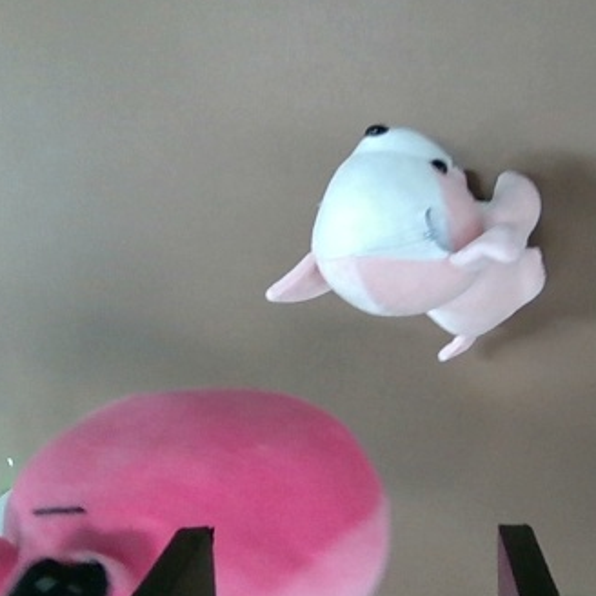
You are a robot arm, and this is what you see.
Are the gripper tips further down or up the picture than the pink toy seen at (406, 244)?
down
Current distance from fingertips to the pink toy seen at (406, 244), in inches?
~9.5 inches
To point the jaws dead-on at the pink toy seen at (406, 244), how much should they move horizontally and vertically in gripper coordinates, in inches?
right: 0.6 inches, up: 2.5 inches
